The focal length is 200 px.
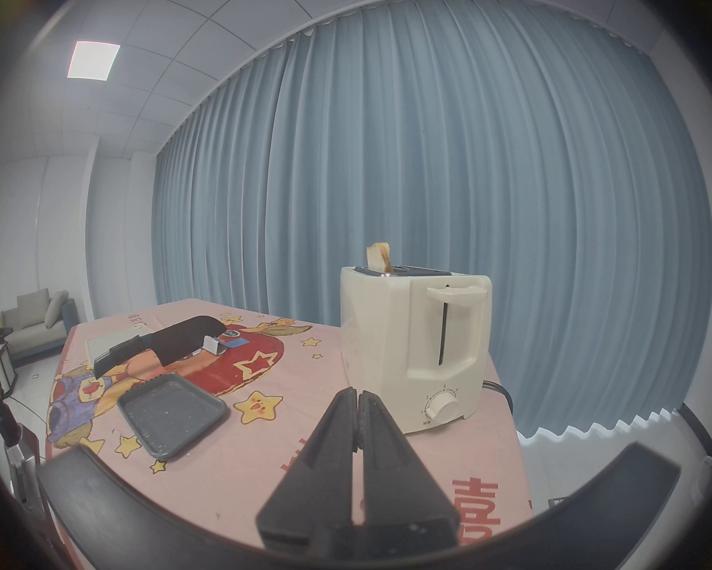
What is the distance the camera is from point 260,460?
0.14m

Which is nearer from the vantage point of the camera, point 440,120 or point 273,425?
point 273,425

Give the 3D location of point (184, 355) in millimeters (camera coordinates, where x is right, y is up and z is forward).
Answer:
(-327, -132, 298)

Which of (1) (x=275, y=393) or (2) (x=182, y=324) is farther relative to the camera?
(2) (x=182, y=324)

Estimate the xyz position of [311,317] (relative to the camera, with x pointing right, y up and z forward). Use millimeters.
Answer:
(-263, -189, 1155)

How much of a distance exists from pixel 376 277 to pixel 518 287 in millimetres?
847

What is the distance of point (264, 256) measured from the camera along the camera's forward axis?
47.51 inches

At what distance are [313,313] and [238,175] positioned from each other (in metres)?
1.18

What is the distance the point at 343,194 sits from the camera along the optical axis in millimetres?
962

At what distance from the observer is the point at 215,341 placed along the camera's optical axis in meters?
0.33

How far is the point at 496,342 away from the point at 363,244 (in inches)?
30.36

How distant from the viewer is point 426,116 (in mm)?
768

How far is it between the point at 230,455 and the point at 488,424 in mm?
269

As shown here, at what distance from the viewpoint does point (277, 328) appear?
47.7 cm

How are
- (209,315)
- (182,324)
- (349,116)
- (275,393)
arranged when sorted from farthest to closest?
(349,116), (209,315), (182,324), (275,393)

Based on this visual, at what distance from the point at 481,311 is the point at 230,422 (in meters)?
0.29

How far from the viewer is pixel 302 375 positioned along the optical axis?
11.21 inches

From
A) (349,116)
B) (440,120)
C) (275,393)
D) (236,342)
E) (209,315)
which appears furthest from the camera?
(349,116)

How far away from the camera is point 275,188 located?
43.61 inches

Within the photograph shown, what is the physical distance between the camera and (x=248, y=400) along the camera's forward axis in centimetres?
21.8

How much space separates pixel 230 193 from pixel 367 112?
3.686 ft

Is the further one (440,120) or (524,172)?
(440,120)

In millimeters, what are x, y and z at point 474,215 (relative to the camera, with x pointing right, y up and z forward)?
(508, 303, 762)
